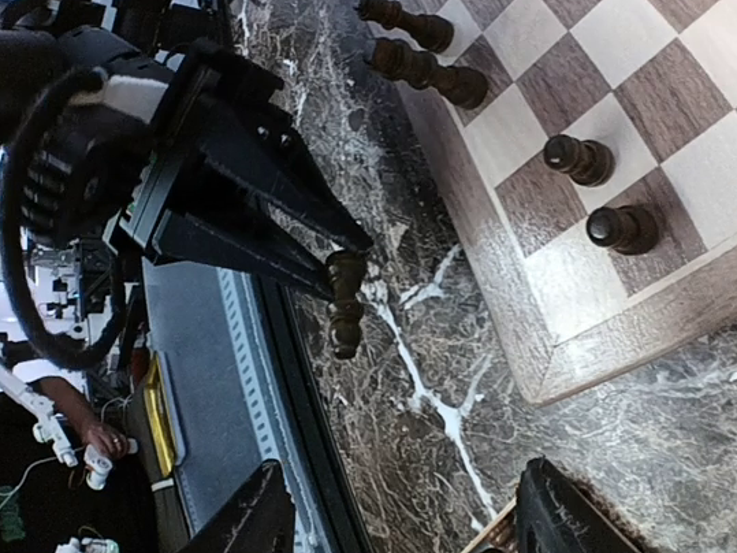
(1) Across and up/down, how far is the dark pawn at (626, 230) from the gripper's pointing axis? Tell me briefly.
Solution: Go 6.0 cm right and 4.0 cm up.
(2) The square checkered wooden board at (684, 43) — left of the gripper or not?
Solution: No
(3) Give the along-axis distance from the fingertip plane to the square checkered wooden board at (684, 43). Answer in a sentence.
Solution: The gripper's remaining advance to be level with the square checkered wooden board at (684, 43) is 7.4 cm.
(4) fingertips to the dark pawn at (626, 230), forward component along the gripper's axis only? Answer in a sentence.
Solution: Depth-wise, along the approach, the dark pawn at (626, 230) lies in front of the fingers by 4.6 cm.
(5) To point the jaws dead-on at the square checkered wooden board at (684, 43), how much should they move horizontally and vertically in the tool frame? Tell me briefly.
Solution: The gripper should go 8.8 cm right and 9.3 cm up.
